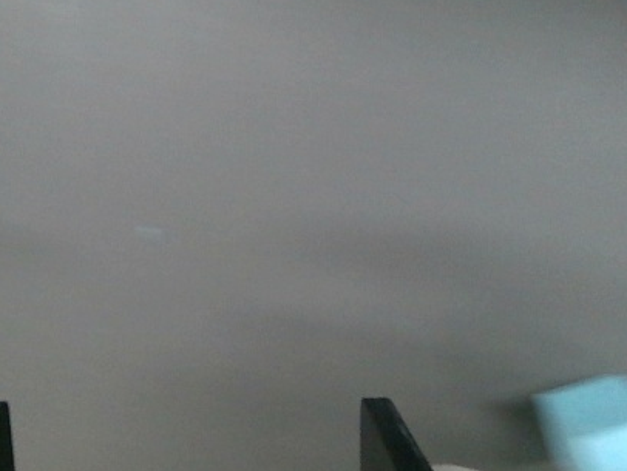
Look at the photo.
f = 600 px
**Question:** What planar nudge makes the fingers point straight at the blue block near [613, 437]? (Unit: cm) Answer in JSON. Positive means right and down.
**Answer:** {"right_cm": 27.6, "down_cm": 11.3}

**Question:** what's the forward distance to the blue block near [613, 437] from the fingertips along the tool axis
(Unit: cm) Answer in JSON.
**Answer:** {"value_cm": 23.3}

